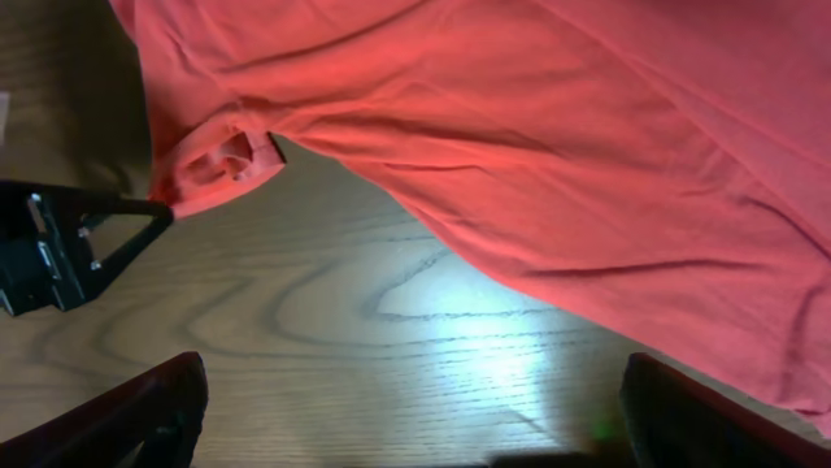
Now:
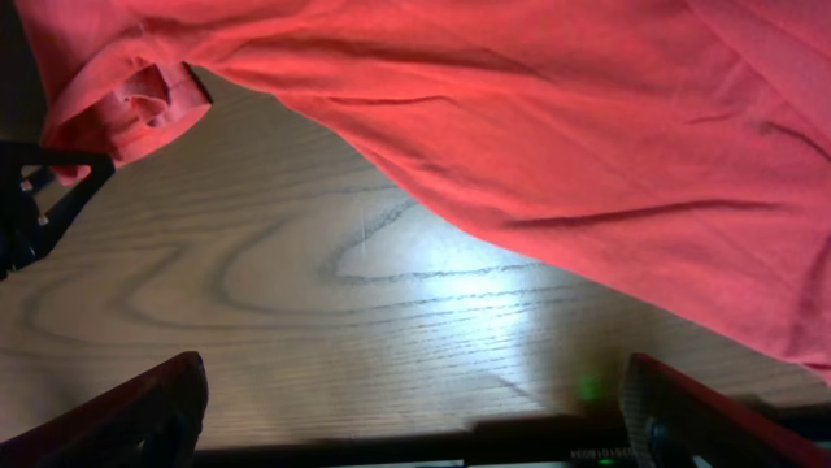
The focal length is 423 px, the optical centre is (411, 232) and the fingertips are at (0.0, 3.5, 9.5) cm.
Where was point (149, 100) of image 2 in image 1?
[237, 159]
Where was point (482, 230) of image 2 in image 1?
[506, 278]
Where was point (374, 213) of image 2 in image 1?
[414, 260]
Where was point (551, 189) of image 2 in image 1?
[565, 245]
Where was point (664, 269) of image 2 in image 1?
[664, 318]
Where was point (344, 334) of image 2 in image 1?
[380, 366]
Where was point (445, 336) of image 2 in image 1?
[470, 372]
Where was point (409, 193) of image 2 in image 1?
[445, 243]
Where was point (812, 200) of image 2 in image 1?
[788, 263]
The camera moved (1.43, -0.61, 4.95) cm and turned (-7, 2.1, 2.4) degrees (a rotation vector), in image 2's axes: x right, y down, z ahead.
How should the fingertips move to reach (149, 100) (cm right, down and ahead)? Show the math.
In image 1: (237, 159)
Lens distortion: small
With the camera's turn undone = (237, 159) rotated by (7, -2.1, -2.4) degrees = (209, 111)
Shift in x = 209 - 149 = 60 px
Pixels from centre = 209 - 411 = -202 px
Depth = (focal length * move right - pixels from centre * move ahead) / shift = (423 * 1.43 - (-202) * 4.95) / 60 = (604.89 - (-999.9)) / 60 = 1604.79 / 60 = 26.7 cm
Right of the camera: about -16.7 cm
Down from the camera: about -8.4 cm
From the fingertips = (right, down, depth) - fingertips = (-16.7, -8.4, 26.7) - (0.0, 3.5, 9.5) = (-16.7, -11.9, 17.2) cm
Between the fingers? no
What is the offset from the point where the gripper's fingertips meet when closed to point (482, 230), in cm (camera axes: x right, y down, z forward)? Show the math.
In image 1: (506, 278)
Lens distortion: small
With the camera's turn undone = (506, 278) rotated by (7, -2.1, -2.4) degrees = (490, 222)
Shift in x = 490 - 482 = 8 px, too small to triangulate
Estimated depth: about 26.6 cm
Right of the camera = (x - centre x) * depth / focal length = (482 - 411) * 26.6 / 423 = 4.5 cm
Down from the camera = (y - centre y) * depth / focal length = (230 - 232) * 26.6 / 423 = -0.1 cm
From the fingertips = (right, down, depth) - fingertips = (4.5, -0.1, 26.6) - (0.0, 3.5, 9.5) = (4.5, -3.6, 17.1) cm
Between the fingers? no
